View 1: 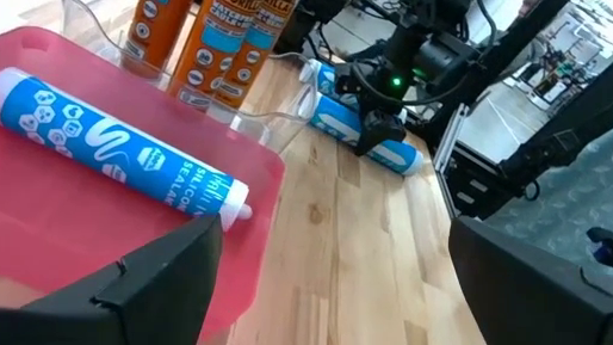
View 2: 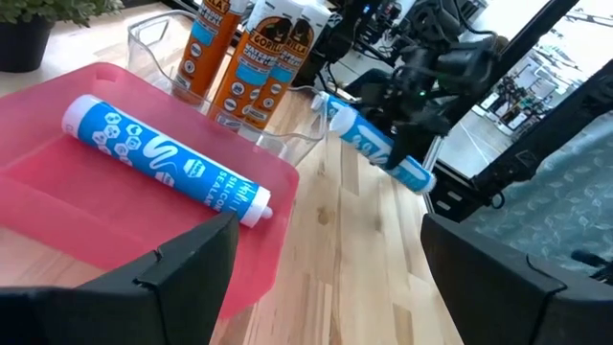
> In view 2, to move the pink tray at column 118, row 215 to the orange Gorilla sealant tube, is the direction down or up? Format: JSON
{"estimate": "up"}
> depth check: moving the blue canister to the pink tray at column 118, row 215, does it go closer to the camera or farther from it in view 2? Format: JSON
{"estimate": "closer"}
